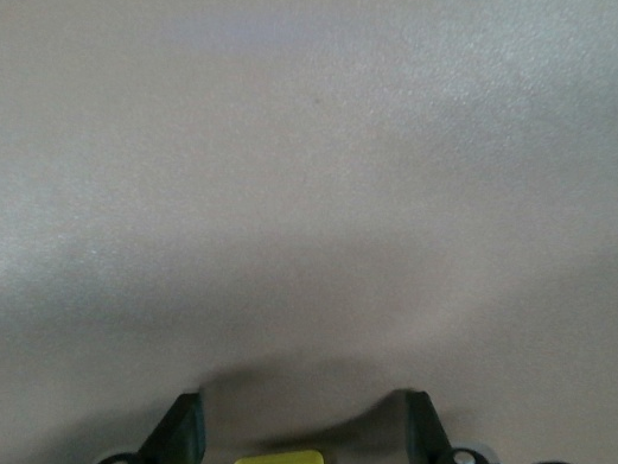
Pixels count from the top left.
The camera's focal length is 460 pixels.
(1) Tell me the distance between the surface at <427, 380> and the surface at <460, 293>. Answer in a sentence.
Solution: In the real scene, the surface at <427, 380> and the surface at <460, 293> are separated by 0.032m, point to point.
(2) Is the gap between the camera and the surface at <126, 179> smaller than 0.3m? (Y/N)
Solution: Y
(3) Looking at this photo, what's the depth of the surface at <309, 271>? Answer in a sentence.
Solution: The depth of the surface at <309, 271> is 0.152m.
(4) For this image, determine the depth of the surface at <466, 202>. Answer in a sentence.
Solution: The distance from the camera to the surface at <466, 202> comes out to 0.146m.
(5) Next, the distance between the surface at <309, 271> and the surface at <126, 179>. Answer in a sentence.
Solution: As the crow flies, the surface at <309, 271> to the surface at <126, 179> is 0.067m.
